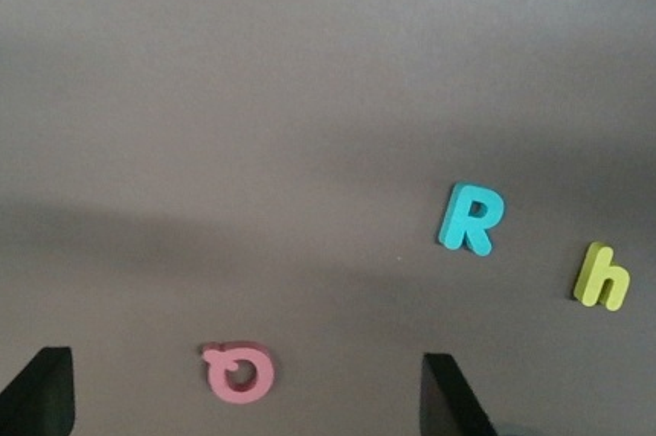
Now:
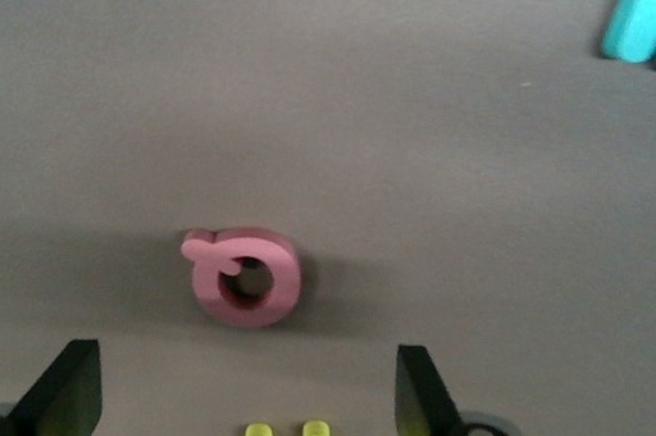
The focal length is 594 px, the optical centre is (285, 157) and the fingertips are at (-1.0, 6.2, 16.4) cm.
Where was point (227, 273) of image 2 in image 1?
[230, 370]
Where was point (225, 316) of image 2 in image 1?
[225, 396]
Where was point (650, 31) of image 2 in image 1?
[459, 233]
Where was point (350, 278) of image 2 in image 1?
[305, 374]
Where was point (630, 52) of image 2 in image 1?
[450, 244]
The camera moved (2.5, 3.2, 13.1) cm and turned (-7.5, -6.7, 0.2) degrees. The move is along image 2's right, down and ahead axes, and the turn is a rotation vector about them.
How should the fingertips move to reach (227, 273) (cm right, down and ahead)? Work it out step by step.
Match in image 1: (230, 370)
Lens distortion: small
Corrected for the turn = (230, 370) rotated by (7.5, 6.7, -0.2) degrees = (301, 285)
Disparity in x = 301 - 227 = 74 px
Pixels from centre = 301 - 285 = 16 px
Depth = (focal length * move right - pixels from centre * move ahead) / disparity = (594 * 2.5 - 16 * 13.1) / 74 = (1485 - 209.6) / 74 = 1275.4 / 74 = 17.2 cm
Right of the camera = (x - centre x) * depth / focal length = (227 - 285) * 17.2 / 594 = -1.7 cm
Down from the camera = (y - centre y) * depth / focal length = (273 - 157) * 17.2 / 594 = 3.4 cm
From the fingertips = (right, down, depth) - fingertips = (-1.7, 3.4, 17.2) - (-1.0, 6.2, 16.4) = (-0.7, -2.8, 0.8) cm
Would the fingertips close on that exact spot? no
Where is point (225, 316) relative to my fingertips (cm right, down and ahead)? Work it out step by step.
Match in image 1: (225, 396)
Lens distortion: small
Corrected for the turn = (225, 396) rotated by (7.5, 6.7, -0.2) degrees = (296, 309)
Disparity in x = 296 - 225 = 71 px
Pixels from centre = 296 - 285 = 11 px
Depth = (focal length * move right - pixels from centre * move ahead) / disparity = (594 * 2.5 - 11 * 13.1) / 71 = (1485 - 144.1) / 71 = 1340.9 / 71 = 18.9 cm
Right of the camera = (x - centre x) * depth / focal length = (225 - 285) * 18.9 / 594 = -1.9 cm
Down from the camera = (y - centre y) * depth / focal length = (316 - 157) * 18.9 / 594 = 5.1 cm
From the fingertips = (right, down, depth) - fingertips = (-1.9, 5.1, 18.9) - (-1.0, 6.2, 16.4) = (-0.9, -1.1, 2.5) cm
Would the fingertips close on that exact spot? no
